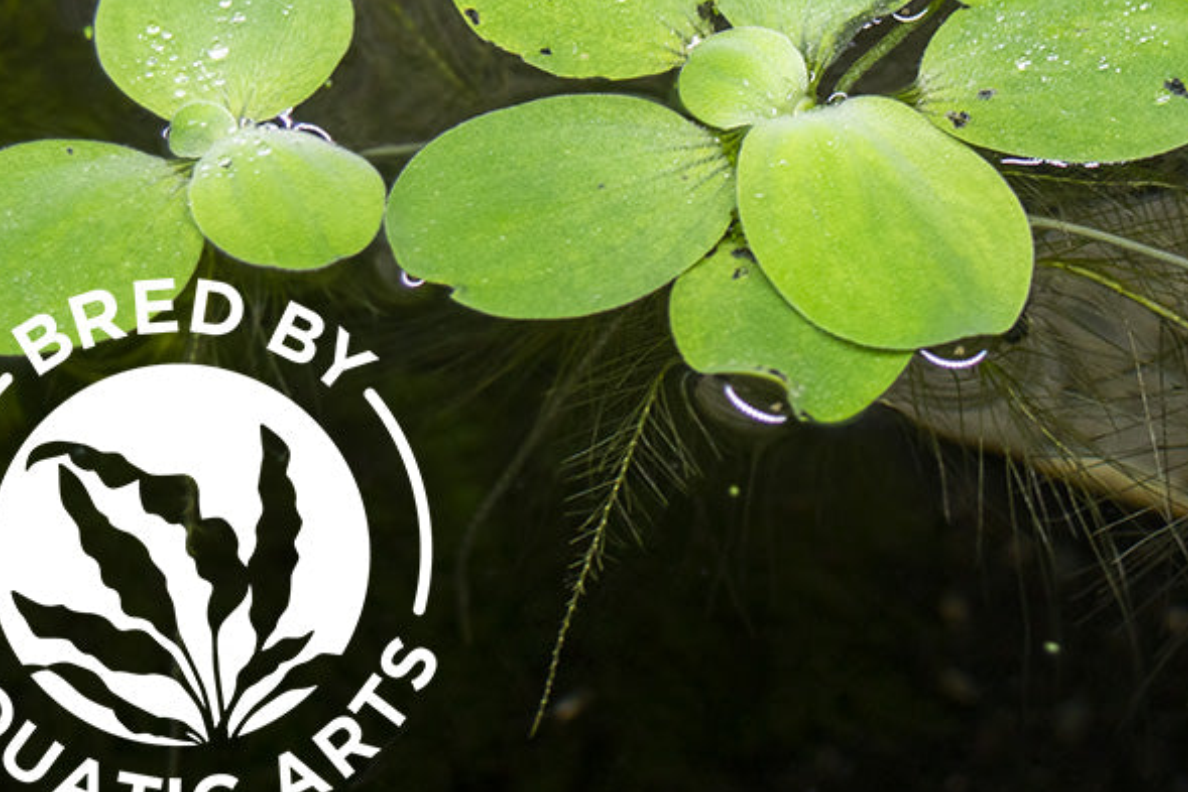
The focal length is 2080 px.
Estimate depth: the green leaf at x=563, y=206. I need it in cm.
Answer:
Around 14.6 centimeters.
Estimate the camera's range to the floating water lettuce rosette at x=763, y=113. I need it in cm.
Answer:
Around 15.1 centimeters.
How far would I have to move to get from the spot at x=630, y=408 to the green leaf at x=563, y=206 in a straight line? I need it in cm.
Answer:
Around 1.7 centimeters.
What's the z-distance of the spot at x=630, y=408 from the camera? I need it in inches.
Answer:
Around 6.0 inches.
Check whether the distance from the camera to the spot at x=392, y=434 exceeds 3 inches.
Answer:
Yes.
